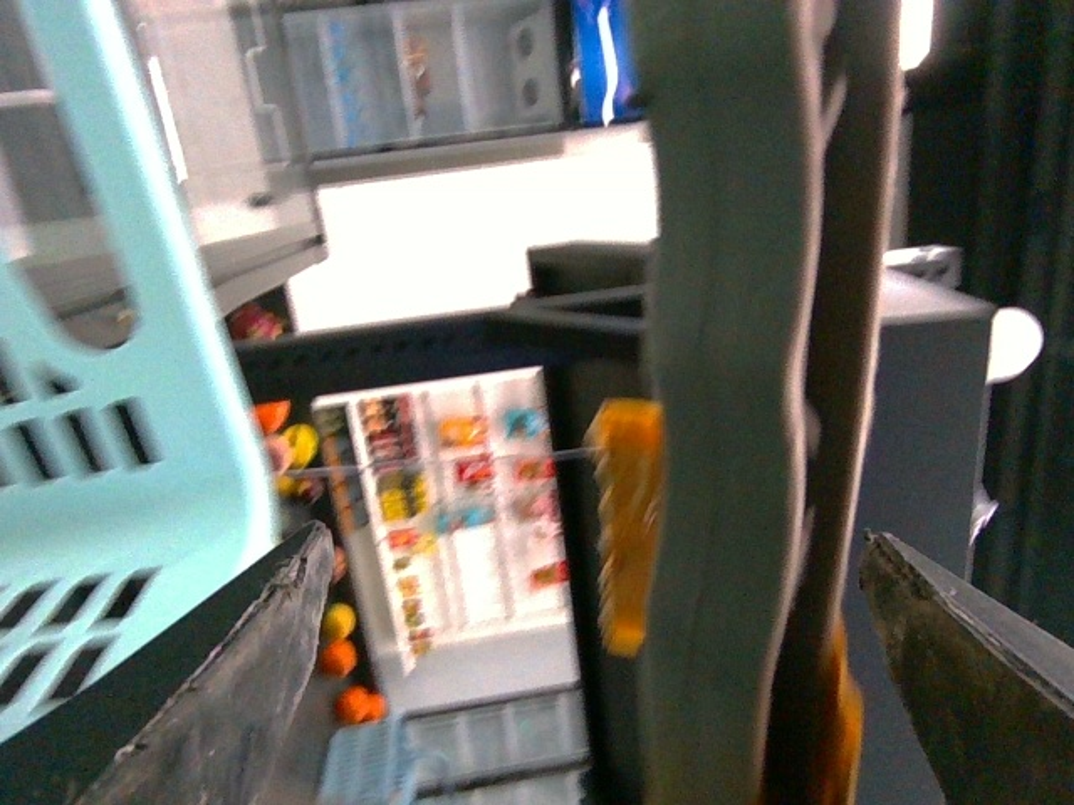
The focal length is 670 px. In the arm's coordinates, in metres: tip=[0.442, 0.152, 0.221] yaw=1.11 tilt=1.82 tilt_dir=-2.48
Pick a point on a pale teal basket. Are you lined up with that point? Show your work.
Pale teal basket: at (101, 420)
Going straight down, the gripper lands: left of the image
Gap right in the image ~ -0.126 m, after correcting for the viewing angle (in raw pixels, the point is right of the landing spot)
Gap up in the image ~ 0.097 m
Image right, in the arm's axes = (cos(yaw), sin(yaw)) = (cos(1.11), sin(1.11)) = (0.445, 0.896)
Image up, in the arm's axes = (-sin(yaw), cos(yaw)) = (-0.896, 0.445)
Move = gap right * image right + gap up * image up = -0.126 * (0.445, 0.896) + 0.097 * (-0.896, 0.445) = (-0.143, -0.070) m
Goal = tip + move = (0.442, 0.152) + (-0.143, -0.070) = (0.299, 0.082) m
Distance to move = sqrt((-0.143)**2 + (-0.070)**2) = 0.159 m
Lined up (within 0.02 m)? 0.159 >= 0.02, so no
